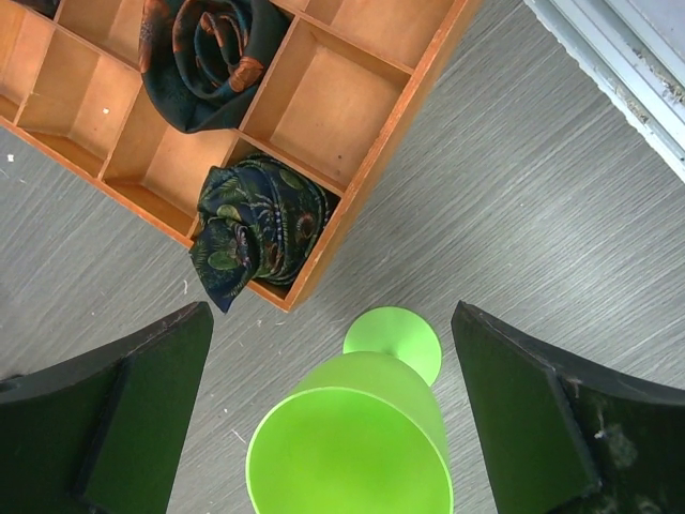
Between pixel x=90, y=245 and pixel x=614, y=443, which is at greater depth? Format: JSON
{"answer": "pixel x=90, y=245"}

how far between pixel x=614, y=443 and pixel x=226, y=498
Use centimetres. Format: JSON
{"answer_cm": 38.5}

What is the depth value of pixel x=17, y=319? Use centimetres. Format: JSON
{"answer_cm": 40.3}

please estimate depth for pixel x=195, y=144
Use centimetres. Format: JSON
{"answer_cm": 33.5}

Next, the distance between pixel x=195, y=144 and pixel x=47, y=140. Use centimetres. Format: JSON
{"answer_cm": 11.6}

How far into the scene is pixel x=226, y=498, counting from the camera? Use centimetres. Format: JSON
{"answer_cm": 37.1}

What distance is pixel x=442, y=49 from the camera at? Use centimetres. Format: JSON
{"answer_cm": 25.3}

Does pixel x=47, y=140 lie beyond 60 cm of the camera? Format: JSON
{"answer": false}

